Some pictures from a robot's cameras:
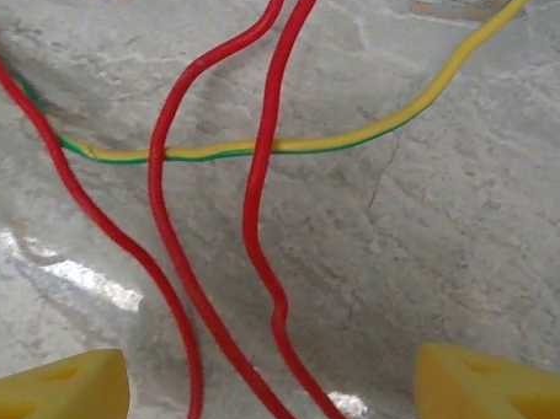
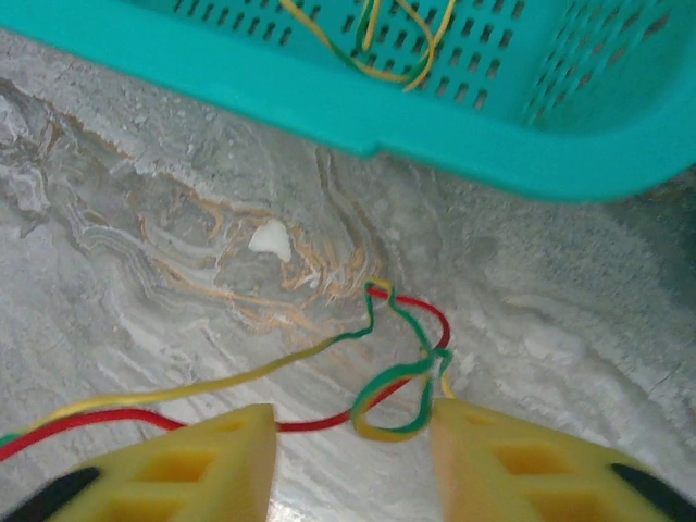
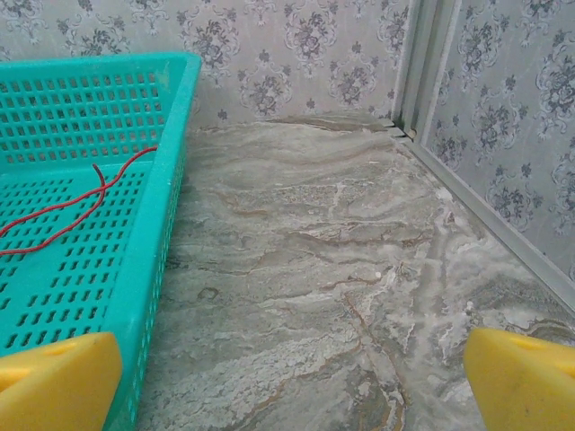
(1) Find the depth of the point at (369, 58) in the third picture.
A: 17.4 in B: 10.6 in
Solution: A
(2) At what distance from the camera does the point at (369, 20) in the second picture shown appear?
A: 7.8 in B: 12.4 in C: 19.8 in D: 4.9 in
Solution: A
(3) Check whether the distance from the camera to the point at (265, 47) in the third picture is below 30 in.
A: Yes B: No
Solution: A
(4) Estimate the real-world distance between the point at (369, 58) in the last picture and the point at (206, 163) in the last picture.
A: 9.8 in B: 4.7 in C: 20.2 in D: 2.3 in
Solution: A
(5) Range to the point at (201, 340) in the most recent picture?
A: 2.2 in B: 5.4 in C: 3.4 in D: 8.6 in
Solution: D
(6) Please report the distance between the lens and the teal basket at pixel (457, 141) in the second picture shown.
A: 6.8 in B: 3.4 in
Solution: B
